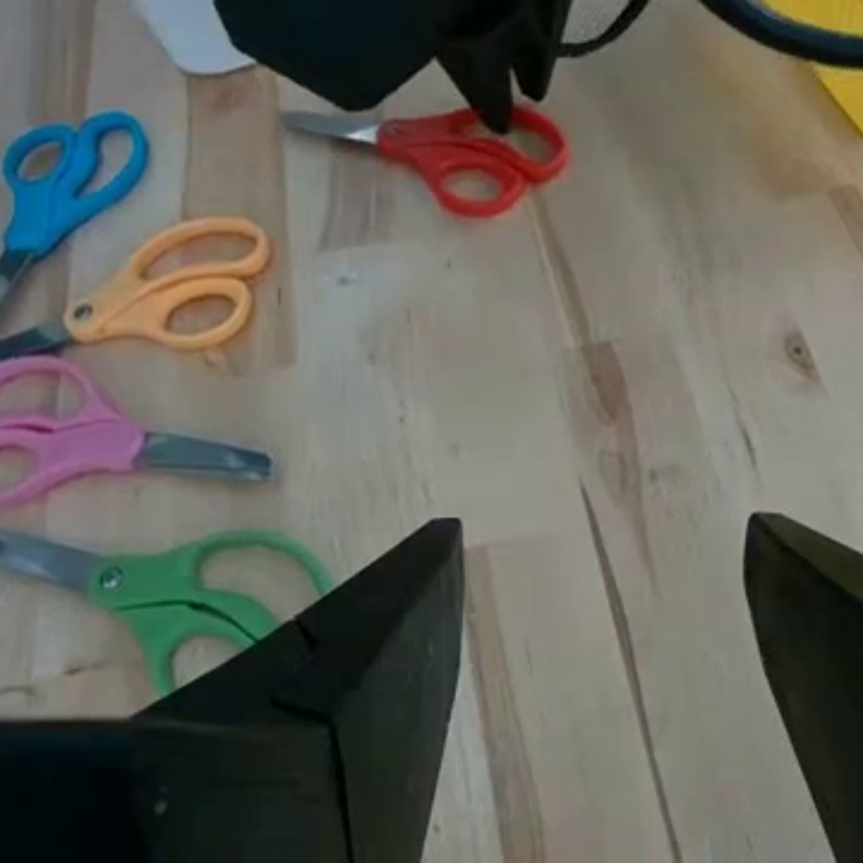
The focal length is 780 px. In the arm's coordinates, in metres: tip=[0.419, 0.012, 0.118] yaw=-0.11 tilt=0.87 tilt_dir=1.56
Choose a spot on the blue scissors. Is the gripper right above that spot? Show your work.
Blue scissors: at (53, 207)
Spot straight below the gripper: (634, 710)
Offset right in the image ~ -0.221 m
Offset up in the image ~ 0.189 m
Image right, in the arm's axes = (cos(yaw), sin(yaw)) = (cos(-0.11), sin(-0.11)) = (0.994, -0.110)
Image up, in the arm's axes = (-sin(yaw), cos(yaw)) = (0.110, 0.994)
Move = offset right * image right + offset up * image up = -0.221 * (0.994, -0.110) + 0.189 * (0.110, 0.994) = (-0.199, 0.212) m
Goal = tip + move = (0.419, 0.012) + (-0.199, 0.212) = (0.220, 0.224) m
Length of the move = sqrt((-0.199)**2 + 0.212**2) = 0.291 m
Lined up (within 0.02 m)? 0.291 >= 0.02, so no
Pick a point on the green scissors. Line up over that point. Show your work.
Green scissors: at (145, 586)
Spot straight below the gripper: (634, 710)
Offset right in the image ~ -0.147 m
Offset up in the image ~ 0.035 m
Image right, in the arm's axes = (cos(yaw), sin(yaw)) = (cos(-0.11), sin(-0.11)) = (0.994, -0.110)
Image up, in the arm's axes = (-sin(yaw), cos(yaw)) = (0.110, 0.994)
Move = offset right * image right + offset up * image up = -0.147 * (0.994, -0.110) + 0.035 * (0.110, 0.994) = (-0.142, 0.051) m
Goal = tip + move = (0.419, 0.012) + (-0.142, 0.051) = (0.277, 0.063) m
Length of the move = sqrt((-0.142)**2 + 0.051**2) = 0.151 m
Lined up already (within 0.02 m)? 0.151 >= 0.02, so no
